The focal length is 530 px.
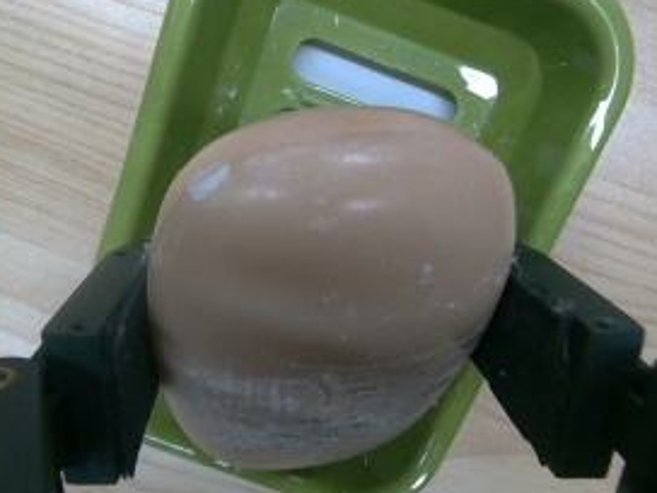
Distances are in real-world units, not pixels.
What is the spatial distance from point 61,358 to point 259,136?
0.039 meters

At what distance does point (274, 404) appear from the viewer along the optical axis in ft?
0.269

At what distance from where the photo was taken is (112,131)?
139mm

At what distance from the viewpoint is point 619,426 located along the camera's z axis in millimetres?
73

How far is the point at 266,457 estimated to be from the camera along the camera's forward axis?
3.55 inches

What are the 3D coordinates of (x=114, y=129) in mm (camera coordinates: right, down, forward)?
(-58, -32, 139)

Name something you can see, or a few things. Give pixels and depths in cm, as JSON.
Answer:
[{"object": "green soap dish", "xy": [576, 102], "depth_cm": 11.2}]

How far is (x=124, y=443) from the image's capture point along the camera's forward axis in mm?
70

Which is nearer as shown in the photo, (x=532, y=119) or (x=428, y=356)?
(x=428, y=356)

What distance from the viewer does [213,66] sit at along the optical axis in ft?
0.390

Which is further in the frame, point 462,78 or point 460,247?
point 462,78

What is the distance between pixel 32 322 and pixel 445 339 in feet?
0.418

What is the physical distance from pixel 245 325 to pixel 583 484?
0.144 metres

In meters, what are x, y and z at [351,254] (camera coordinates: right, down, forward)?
(0.003, 0.001, 0.071)

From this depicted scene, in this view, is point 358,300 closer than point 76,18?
Yes

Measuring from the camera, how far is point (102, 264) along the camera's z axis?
8.4cm

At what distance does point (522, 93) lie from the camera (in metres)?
0.129

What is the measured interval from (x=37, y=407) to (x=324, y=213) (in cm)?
4.2
